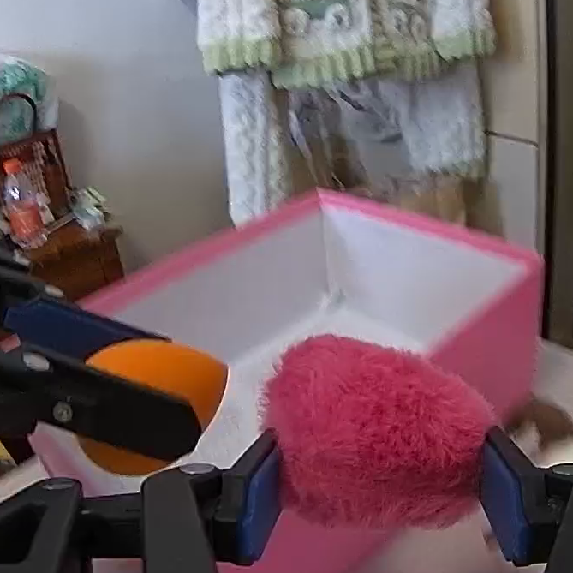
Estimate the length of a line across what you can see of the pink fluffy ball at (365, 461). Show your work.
True size: about 4.2 cm
Opposite edges: (352, 525), (391, 348)
Size in pixels = sqrt((391 - 352)^2 + (525 - 348)^2) = 181 px
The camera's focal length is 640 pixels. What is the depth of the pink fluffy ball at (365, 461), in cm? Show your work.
Depth = focal length * true size / size in pixels = 640 * 4.2 / 181 = 14.9 cm
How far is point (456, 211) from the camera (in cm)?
137.4
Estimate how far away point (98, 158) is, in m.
1.49
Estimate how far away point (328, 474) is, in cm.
13.3
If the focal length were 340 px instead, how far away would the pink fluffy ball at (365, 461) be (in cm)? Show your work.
Depth = focal length * true size / size in pixels = 340 * 4.2 / 181 = 7.9 cm
